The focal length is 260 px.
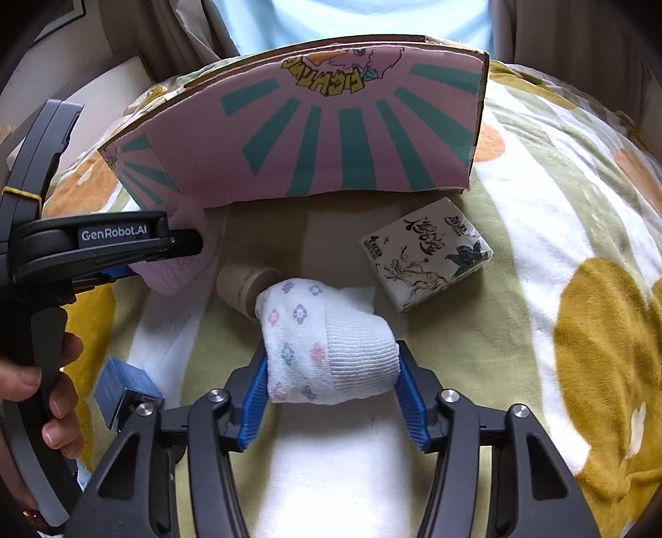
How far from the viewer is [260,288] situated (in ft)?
0.464

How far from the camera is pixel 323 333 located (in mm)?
103

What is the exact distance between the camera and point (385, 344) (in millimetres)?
100

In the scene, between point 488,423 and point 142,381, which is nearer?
point 488,423

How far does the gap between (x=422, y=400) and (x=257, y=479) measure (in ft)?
0.301

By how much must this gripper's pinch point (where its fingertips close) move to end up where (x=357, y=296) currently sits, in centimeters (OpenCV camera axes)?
(1.3, -2.9, 0.2)

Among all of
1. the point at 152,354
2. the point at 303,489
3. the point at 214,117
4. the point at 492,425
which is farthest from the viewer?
the point at 152,354

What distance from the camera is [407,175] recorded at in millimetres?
145

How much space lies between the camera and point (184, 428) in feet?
0.212

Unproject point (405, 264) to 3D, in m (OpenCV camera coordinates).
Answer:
(0.038, -0.009, 0.126)

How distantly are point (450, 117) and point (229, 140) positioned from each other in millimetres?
137

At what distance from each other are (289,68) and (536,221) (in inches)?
7.12

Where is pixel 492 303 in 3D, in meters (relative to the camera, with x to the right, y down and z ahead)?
(0.090, 0.012, 0.120)

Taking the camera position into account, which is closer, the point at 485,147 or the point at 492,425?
the point at 492,425

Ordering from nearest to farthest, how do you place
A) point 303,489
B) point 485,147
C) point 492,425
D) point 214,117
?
1. point 492,425
2. point 303,489
3. point 214,117
4. point 485,147

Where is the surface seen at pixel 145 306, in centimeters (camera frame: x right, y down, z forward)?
(-15.7, 2.1, 17.2)

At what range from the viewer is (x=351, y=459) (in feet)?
0.317

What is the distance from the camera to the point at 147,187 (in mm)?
180

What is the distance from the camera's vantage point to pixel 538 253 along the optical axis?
120 mm

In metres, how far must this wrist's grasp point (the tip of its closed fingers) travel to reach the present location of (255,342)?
0.049

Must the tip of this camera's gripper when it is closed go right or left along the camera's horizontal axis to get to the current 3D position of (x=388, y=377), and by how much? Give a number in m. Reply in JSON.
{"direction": "right", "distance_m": 0.023}

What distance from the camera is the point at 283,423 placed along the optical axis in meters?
0.113

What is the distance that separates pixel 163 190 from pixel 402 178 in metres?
0.201

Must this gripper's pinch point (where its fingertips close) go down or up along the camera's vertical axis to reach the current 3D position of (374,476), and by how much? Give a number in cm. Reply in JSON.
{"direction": "down", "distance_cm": 5.1}

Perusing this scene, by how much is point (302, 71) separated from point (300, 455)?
0.194 m

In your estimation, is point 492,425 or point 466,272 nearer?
point 492,425

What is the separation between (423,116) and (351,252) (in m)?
0.095
